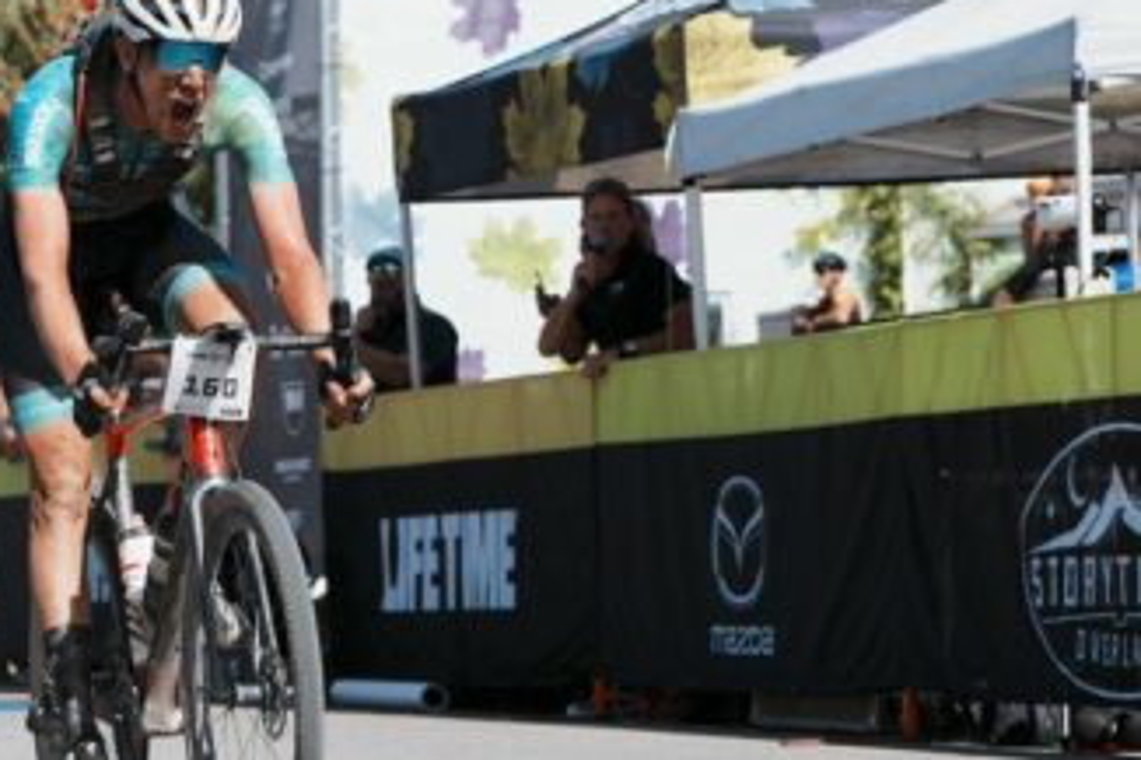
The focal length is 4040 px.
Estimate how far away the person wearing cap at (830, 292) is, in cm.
1804.7
